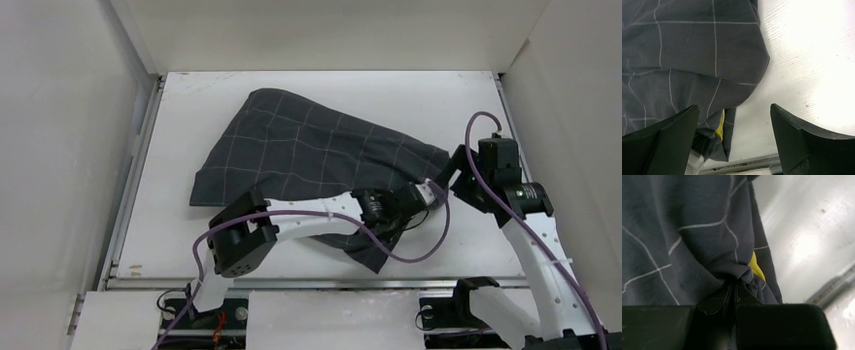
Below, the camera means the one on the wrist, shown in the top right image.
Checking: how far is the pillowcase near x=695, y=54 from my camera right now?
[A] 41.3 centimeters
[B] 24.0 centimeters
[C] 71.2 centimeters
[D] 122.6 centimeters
B
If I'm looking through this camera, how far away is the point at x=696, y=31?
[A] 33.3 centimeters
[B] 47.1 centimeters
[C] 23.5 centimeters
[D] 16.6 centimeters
C
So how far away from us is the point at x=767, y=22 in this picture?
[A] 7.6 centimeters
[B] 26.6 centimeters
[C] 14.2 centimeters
B
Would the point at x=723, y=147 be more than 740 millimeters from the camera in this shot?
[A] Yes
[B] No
B
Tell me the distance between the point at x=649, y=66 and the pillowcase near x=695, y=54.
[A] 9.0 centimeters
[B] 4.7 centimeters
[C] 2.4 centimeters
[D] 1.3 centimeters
A
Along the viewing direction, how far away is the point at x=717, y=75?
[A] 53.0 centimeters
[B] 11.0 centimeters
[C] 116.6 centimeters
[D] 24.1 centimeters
D
